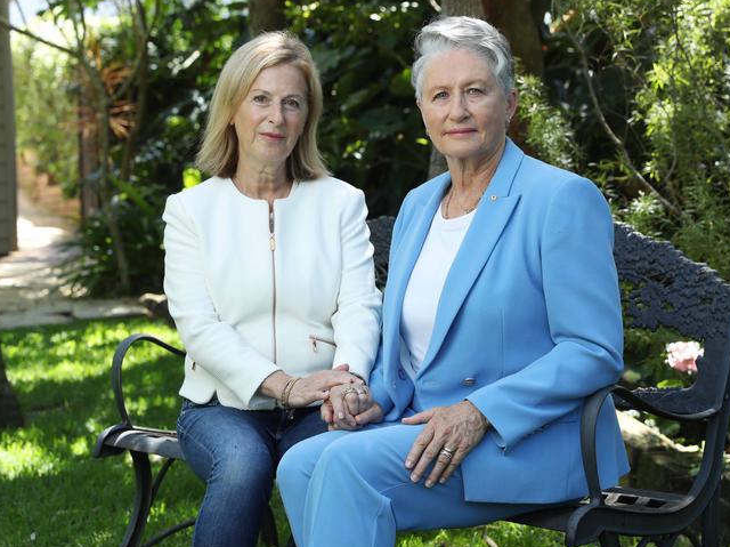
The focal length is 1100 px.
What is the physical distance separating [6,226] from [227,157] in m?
10.9

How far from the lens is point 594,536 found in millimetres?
2422

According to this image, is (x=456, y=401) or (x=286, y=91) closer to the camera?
(x=456, y=401)

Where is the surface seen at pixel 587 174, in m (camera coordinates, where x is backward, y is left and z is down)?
(-4.74, -0.96, -0.43)

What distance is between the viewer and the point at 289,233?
3.31 metres

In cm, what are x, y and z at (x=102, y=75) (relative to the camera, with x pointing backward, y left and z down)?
(-1193, 284, -214)

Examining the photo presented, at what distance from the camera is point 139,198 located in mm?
10250

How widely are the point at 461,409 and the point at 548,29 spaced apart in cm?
487

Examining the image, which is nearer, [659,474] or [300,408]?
[300,408]

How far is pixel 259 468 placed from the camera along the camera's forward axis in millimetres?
2838

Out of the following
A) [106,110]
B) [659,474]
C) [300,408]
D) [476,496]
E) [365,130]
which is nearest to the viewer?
[476,496]

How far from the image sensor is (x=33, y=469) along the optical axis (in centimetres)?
463

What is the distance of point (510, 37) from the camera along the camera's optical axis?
542cm

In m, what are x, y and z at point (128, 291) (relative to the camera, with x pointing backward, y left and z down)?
(-10.11, 2.17, 0.17)

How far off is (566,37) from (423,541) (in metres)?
3.49

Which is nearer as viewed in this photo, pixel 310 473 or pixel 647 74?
pixel 310 473

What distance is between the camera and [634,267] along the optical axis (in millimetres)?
3188

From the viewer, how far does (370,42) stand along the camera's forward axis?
7707 mm

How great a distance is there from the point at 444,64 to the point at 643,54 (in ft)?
8.06

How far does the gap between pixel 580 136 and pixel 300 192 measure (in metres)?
3.52

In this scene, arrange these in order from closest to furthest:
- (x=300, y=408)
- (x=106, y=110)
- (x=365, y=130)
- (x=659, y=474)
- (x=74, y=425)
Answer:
1. (x=300, y=408)
2. (x=659, y=474)
3. (x=74, y=425)
4. (x=365, y=130)
5. (x=106, y=110)

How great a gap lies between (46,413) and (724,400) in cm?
389

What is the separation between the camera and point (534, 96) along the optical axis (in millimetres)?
4273
